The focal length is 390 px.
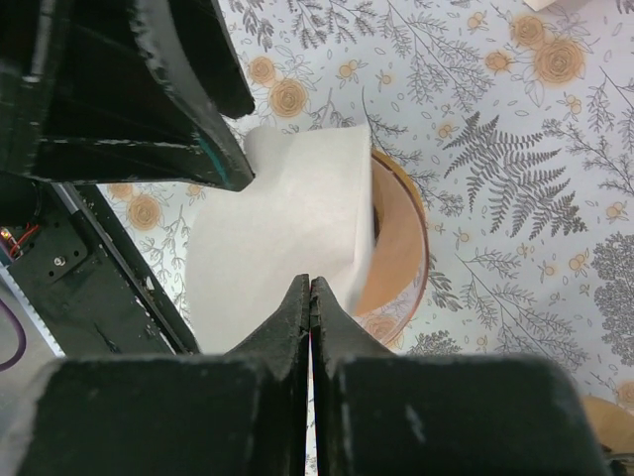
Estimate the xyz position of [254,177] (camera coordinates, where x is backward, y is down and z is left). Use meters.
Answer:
(-0.172, -0.028, 0.027)

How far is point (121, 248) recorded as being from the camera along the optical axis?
44.5 centimetres

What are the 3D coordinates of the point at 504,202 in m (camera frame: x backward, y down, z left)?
(-0.383, -0.036, -0.188)

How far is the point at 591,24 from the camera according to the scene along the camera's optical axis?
363 millimetres

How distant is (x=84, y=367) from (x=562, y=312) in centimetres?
44.2

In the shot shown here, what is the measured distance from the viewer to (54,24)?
0.078 meters

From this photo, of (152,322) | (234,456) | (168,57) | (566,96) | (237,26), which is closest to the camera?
(234,456)

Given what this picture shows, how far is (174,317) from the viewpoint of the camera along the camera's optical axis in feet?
1.432

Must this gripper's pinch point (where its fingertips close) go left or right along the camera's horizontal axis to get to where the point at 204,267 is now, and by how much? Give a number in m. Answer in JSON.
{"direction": "left", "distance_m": 0.051}

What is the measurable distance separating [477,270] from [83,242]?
42.8 cm

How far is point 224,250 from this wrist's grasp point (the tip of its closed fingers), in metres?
0.054

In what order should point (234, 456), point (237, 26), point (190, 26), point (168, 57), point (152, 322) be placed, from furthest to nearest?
point (152, 322) > point (237, 26) > point (190, 26) > point (168, 57) > point (234, 456)

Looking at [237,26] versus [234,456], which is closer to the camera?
[234,456]

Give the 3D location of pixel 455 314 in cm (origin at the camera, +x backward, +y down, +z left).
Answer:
(-39.6, 7.7, -14.3)

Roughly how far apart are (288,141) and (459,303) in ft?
0.967

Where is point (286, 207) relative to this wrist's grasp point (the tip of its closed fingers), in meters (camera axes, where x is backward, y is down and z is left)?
(-0.024, -0.032, 0.011)

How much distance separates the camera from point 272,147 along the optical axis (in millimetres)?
172

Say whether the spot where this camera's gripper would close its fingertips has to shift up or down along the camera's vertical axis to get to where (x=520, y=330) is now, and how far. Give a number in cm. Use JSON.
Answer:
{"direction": "down", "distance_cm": 7.4}

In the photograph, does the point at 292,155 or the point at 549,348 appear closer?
the point at 292,155

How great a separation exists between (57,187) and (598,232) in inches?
22.64

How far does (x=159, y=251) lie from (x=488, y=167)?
35.9cm

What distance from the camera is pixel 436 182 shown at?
39.0 centimetres

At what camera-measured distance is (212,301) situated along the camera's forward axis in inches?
7.25

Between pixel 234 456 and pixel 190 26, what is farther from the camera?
pixel 190 26

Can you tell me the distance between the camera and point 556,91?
0.371 m

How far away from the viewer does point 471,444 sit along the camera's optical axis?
3.0cm

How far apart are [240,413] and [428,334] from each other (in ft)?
1.304
